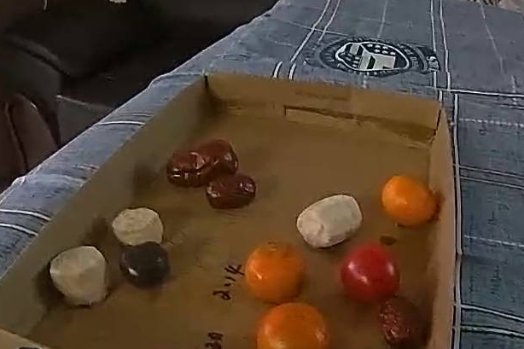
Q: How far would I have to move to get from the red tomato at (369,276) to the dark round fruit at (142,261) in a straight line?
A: 11.7 centimeters
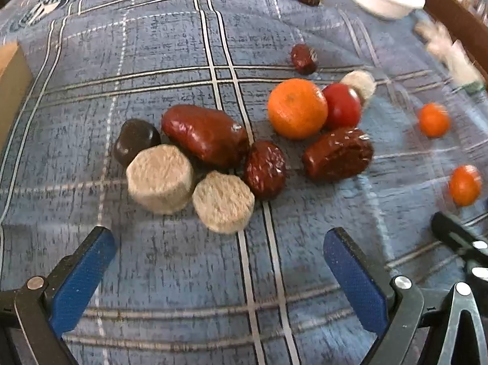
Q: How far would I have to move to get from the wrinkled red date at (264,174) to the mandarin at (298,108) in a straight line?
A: 4.2 centimeters
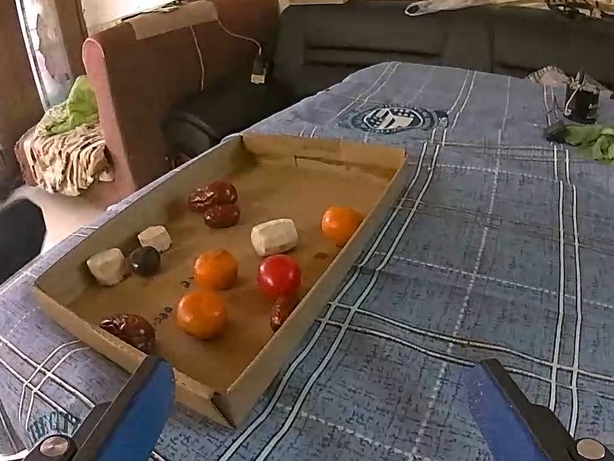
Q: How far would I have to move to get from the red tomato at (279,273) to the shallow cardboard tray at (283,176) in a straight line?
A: 18.7 centimeters
